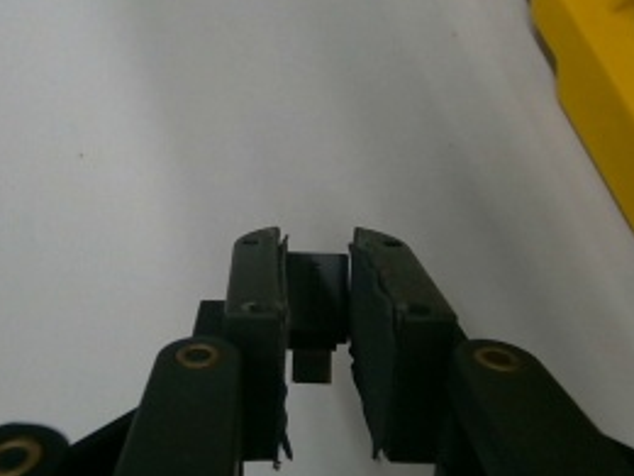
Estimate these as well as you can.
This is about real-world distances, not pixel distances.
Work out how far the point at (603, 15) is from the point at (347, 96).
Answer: about 73 millimetres
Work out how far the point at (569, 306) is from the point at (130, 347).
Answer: about 125 millimetres
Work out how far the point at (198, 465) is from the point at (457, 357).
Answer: about 37 millimetres
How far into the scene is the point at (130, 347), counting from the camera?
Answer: about 146 millimetres
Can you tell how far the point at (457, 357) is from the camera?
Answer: about 73 millimetres
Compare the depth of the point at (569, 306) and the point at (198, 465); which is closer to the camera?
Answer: the point at (198, 465)
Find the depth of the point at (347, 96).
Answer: about 170 millimetres
